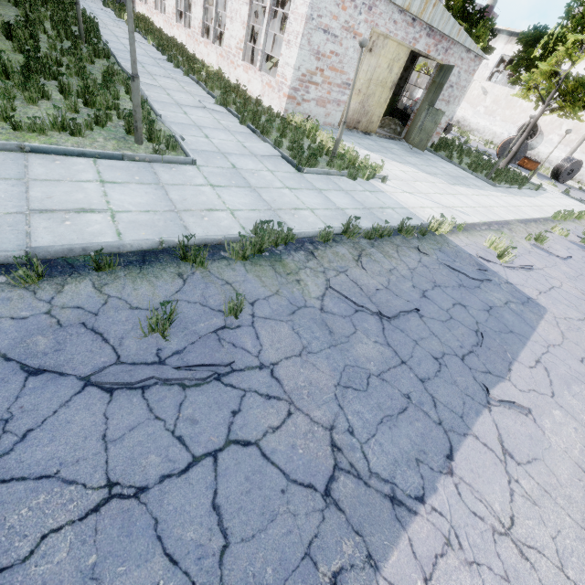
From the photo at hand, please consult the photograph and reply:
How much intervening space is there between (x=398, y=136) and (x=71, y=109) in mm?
17375

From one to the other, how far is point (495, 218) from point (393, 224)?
21.0ft

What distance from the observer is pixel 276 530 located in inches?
89.4

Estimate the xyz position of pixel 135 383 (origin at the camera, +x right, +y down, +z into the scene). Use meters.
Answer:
(-1.47, 0.86, 2.75)

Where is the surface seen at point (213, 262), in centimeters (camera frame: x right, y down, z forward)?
(-119, -45, 442)

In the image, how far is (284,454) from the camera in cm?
270

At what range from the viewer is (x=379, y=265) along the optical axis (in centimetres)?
568

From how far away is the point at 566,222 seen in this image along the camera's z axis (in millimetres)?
14164

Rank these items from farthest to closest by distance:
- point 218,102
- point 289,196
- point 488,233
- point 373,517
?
1. point 218,102
2. point 488,233
3. point 289,196
4. point 373,517

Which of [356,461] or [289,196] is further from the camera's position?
[289,196]

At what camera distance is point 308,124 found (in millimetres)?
12977

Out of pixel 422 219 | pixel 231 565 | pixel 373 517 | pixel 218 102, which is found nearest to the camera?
pixel 231 565

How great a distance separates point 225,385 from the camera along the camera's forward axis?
3029 millimetres

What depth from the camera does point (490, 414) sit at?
12.4ft

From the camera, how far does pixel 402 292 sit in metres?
5.29

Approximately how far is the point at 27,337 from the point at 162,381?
4.42 ft

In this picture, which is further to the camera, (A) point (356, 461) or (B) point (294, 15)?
(B) point (294, 15)

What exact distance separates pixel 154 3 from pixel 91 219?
107 ft

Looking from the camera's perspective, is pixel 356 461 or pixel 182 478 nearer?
pixel 182 478

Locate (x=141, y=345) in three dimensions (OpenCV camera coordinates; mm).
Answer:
(-1589, 562, 3072)

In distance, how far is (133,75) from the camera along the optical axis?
234 inches

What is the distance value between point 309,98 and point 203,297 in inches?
523

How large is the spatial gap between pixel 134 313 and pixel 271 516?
96.0 inches
